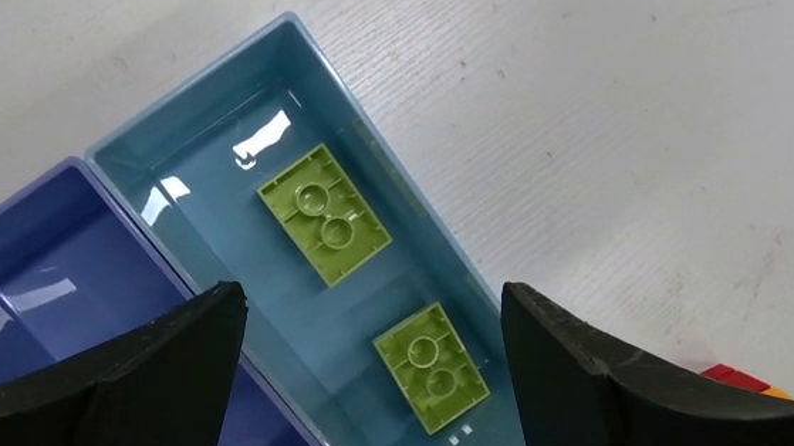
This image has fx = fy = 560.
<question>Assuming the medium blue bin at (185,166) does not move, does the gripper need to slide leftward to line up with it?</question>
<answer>yes</answer>
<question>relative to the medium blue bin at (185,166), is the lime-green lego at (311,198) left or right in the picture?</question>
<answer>right</answer>
